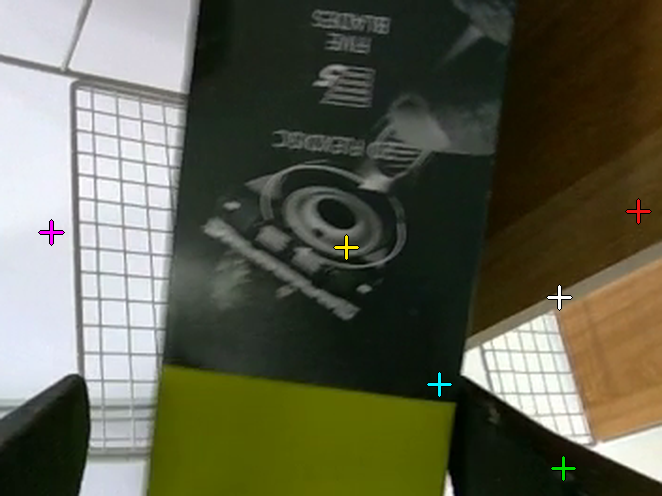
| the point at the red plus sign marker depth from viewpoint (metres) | 0.159 |
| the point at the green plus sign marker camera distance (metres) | 0.095 |
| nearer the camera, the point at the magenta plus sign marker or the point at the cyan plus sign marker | point at the cyan plus sign marker |
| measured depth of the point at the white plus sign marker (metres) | 0.177 |
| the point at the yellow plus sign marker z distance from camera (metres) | 0.126 |
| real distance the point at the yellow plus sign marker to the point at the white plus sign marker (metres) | 0.073 |
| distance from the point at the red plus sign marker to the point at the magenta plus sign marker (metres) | 0.586 |
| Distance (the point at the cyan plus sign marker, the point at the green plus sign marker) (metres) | 0.035 |
